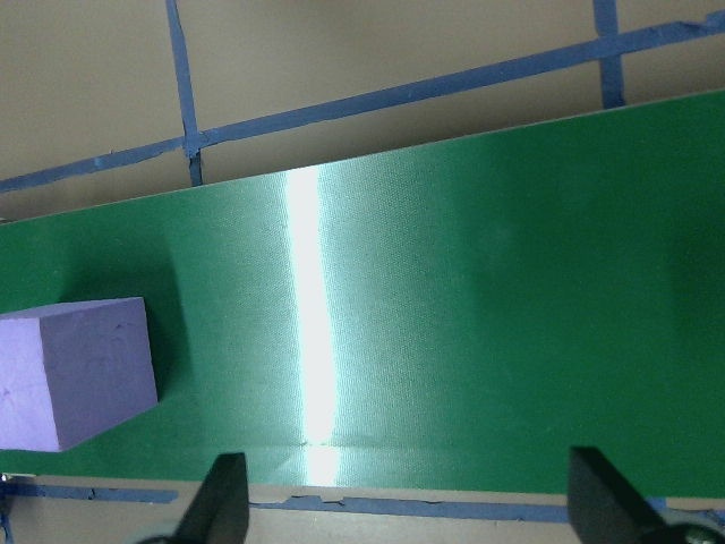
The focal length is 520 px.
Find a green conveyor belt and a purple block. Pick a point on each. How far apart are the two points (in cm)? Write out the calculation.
Green conveyor belt: pixel (453, 285), depth ≈ 21.8 cm
Purple block: pixel (74, 375), depth ≈ 23.6 cm
Offset across the image ≈ 17.3 cm
Depth offset = 23.6 - 21.8 = 1.8 cm
Straight-line distance = sqrt(offset across the image^2 + depth offset^2) = sqrt(17.3^2 + 1.8^2) = 17.4 cm
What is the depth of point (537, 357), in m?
0.211
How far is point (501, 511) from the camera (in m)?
0.297
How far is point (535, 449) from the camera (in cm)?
21.4
